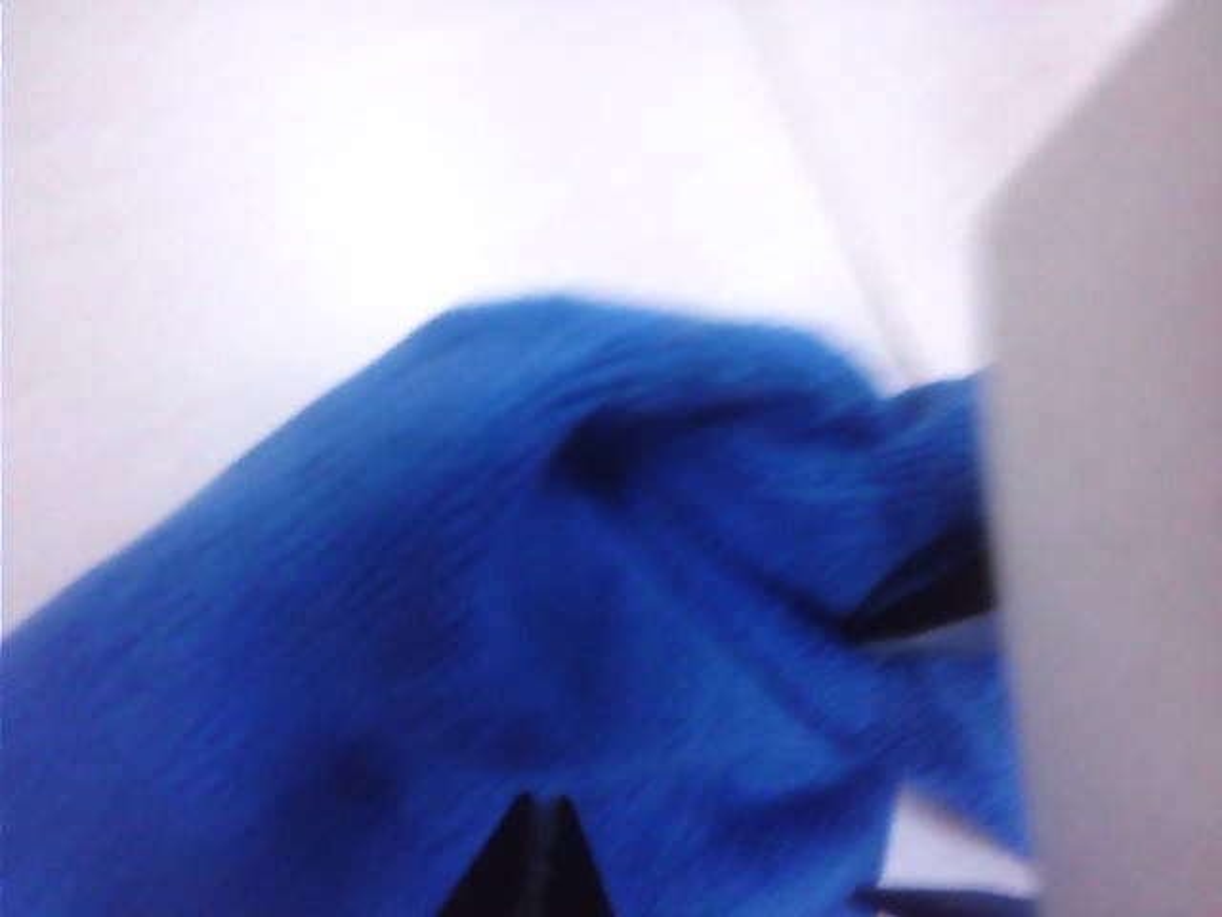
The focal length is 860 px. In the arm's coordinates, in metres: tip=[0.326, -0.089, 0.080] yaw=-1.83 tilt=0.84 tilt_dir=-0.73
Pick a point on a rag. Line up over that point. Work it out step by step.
Rag: pixel (478, 631)
Where the gripper would land: (439, 763)
Offset right in the picture ~ 0.003 m
Offset up in the picture ~ 0.019 m
Picture right, in the arm's axes = (cos(yaw), sin(yaw)) = (cos(-1.83), sin(-1.83)) = (-0.256, -0.967)
Picture up, in the arm's axes = (-sin(yaw), cos(yaw)) = (0.967, -0.256)
Move = offset right * picture right + offset up * picture up = 0.003 * (-0.256, -0.967) + 0.019 * (0.967, -0.256) = (0.018, -0.008) m
New position = tip + move = (0.326, -0.089) + (0.018, -0.008) = (0.344, -0.097) m
Length of the move = sqrt(0.018**2 + (-0.008)**2) = 0.01970 m
Lined up before the move (within 0.02 m)? 0.01970 < 0.02, so yes
